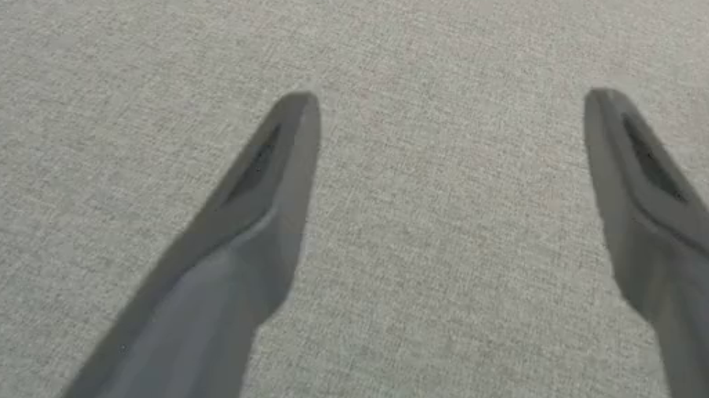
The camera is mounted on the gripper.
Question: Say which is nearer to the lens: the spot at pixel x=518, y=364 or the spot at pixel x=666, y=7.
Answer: Pretty sure it's the spot at pixel x=518, y=364.

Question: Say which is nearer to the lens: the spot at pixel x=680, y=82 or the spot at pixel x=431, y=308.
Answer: Pretty sure it's the spot at pixel x=431, y=308.

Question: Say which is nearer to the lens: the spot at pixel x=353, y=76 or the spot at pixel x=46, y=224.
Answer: Pretty sure it's the spot at pixel x=46, y=224.

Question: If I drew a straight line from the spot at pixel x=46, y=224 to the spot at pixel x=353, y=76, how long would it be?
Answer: Estimated: 12.3 centimeters.

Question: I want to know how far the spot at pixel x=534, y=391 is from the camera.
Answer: 21.0 centimeters from the camera.

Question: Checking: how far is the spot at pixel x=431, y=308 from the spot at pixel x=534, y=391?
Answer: Roughly 3.9 centimeters in a straight line.

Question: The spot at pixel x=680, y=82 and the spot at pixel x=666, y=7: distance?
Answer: Close to 8.0 centimeters.

